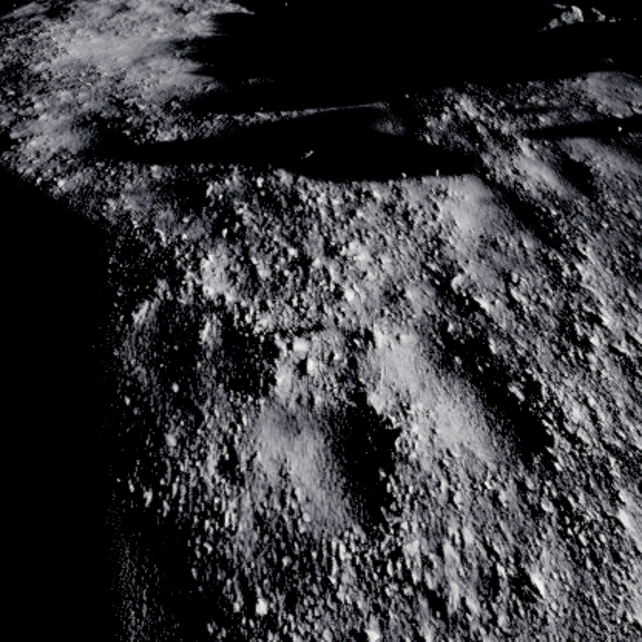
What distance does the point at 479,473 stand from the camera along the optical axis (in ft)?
9.66

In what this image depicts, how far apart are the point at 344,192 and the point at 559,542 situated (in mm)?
2925

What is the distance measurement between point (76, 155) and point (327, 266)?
2.54 meters

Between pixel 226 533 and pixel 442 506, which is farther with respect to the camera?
pixel 442 506

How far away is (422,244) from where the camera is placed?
403 centimetres

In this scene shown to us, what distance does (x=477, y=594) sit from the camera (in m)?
2.59

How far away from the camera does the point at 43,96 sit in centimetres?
526

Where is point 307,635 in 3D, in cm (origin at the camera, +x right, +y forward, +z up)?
(-5, 240, -136)

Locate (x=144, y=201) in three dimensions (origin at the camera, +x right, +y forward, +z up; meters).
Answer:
(-1.37, 3.77, 0.94)

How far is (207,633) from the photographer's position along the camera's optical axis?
2350mm

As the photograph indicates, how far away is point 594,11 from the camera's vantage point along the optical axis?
21.5 ft

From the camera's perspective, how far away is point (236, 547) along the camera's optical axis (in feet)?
8.34

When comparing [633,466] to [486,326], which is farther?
[486,326]

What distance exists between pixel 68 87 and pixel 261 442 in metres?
5.05

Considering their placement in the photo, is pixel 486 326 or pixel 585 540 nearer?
pixel 585 540

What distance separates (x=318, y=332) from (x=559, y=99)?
17.1 feet

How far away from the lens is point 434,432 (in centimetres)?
304

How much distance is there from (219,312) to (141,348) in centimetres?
51

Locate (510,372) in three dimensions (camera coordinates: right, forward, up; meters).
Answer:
(1.29, 3.42, -0.33)

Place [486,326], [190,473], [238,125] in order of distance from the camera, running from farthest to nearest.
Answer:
[238,125]
[486,326]
[190,473]

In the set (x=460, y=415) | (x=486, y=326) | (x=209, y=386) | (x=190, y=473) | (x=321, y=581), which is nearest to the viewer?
(x=321, y=581)

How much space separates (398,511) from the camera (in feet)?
8.99

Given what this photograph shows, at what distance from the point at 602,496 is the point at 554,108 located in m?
4.97
